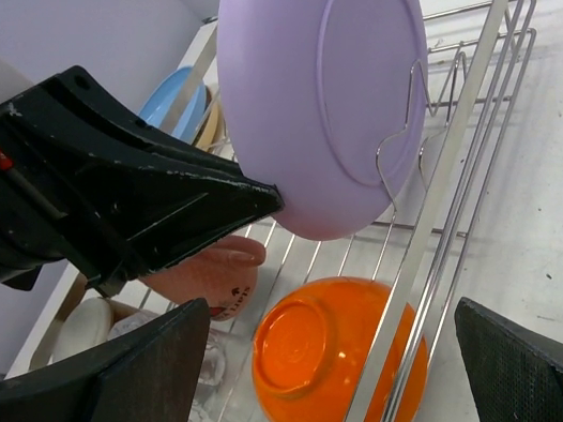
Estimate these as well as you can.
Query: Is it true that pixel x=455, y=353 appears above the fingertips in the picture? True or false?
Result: False.
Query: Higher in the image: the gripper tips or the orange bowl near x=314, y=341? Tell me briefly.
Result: The gripper tips are higher in the image.
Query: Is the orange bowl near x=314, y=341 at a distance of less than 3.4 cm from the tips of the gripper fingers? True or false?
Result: False.
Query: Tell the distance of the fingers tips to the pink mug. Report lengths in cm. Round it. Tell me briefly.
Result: About 20 cm straight-line.
